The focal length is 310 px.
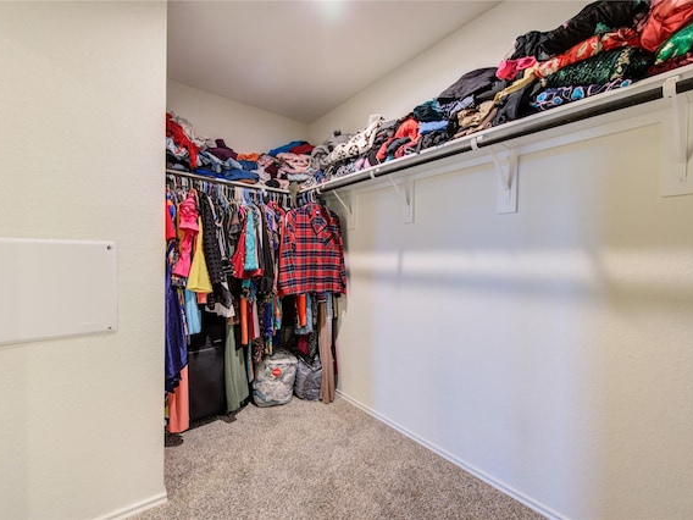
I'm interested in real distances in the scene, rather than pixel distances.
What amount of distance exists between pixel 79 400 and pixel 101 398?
7 cm

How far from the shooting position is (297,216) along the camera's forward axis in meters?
2.46

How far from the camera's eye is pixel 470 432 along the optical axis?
1.73 metres

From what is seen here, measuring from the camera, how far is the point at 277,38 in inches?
76.8

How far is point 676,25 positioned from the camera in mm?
939

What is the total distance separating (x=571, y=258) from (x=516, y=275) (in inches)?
9.7

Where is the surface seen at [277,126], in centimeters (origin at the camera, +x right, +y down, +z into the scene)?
(-65, -128, 303)

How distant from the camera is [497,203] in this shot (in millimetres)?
1588

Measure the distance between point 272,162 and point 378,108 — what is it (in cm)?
100

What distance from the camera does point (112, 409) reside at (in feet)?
4.71

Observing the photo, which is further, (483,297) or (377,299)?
(377,299)

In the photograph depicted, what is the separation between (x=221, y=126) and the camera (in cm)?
272

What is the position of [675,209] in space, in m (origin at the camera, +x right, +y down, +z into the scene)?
(1.18, -0.18, 1.09)

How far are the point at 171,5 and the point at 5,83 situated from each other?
36.8 inches

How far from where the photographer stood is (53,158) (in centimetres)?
130

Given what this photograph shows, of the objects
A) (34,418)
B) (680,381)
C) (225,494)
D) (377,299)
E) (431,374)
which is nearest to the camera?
(680,381)

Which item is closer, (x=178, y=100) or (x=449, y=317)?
(x=449, y=317)

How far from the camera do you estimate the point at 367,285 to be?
2406 mm

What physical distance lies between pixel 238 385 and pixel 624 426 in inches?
88.1

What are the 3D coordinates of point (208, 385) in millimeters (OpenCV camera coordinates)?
(-972, 884, 2242)

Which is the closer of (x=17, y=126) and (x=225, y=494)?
(x=17, y=126)

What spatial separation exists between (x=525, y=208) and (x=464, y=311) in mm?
638

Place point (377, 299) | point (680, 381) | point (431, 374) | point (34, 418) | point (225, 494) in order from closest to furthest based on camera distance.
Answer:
1. point (680, 381)
2. point (34, 418)
3. point (225, 494)
4. point (431, 374)
5. point (377, 299)
